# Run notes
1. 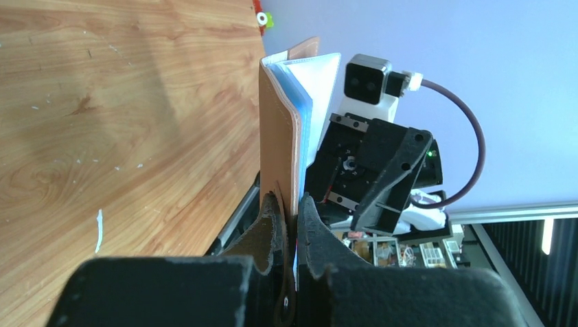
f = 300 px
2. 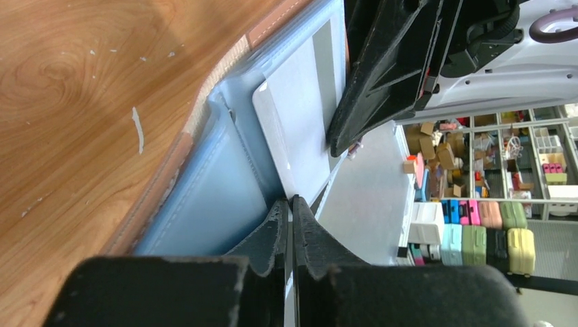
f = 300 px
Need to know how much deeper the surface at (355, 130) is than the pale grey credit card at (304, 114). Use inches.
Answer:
1.7
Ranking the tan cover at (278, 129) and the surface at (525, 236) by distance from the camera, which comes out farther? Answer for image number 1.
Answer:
surface at (525, 236)
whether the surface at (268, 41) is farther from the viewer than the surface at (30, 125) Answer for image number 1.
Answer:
yes
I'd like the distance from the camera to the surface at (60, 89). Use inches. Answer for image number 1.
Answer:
8.7
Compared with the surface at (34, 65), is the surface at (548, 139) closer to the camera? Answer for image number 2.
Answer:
no
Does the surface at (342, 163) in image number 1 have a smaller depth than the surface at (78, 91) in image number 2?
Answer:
no
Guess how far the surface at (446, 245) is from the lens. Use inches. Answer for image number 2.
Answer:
146.5
